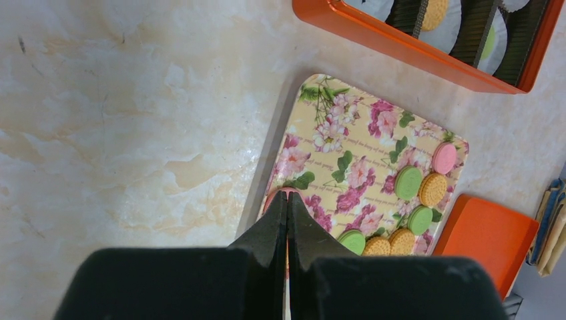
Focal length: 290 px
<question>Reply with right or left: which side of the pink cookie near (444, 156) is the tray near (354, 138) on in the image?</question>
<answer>left</answer>
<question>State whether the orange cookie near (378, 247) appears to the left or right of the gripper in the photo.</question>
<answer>right</answer>
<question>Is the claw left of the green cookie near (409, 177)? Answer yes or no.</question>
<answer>yes</answer>
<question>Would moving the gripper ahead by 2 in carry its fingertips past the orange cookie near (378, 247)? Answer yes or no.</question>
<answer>no</answer>
